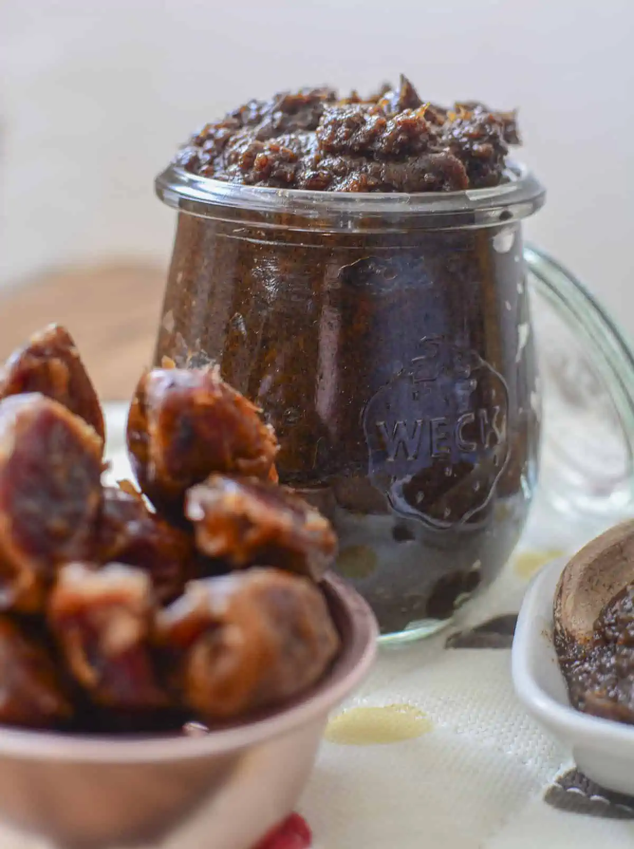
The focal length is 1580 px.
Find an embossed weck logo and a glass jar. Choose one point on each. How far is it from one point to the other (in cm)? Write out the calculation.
Embossed weck logo: at (439, 435), depth ~ 28.7 cm
Glass jar: at (375, 366), depth ~ 28.0 cm
Gap in the image plane ~ 1.7 cm
Depth gap = 28.7 - 28.0 = 0.7 cm
Total distance = sqrt(gap in the image plane**2 + depth gap**2) = sqrt(1.7**2 + 0.7**2) = 1.8 cm
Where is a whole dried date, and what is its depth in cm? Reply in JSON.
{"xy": [247, 640], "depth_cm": 21.6}
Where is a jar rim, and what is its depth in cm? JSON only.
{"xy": [355, 205], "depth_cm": 27.0}
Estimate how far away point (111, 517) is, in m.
0.233
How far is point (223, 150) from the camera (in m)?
0.296
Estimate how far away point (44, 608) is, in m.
0.221
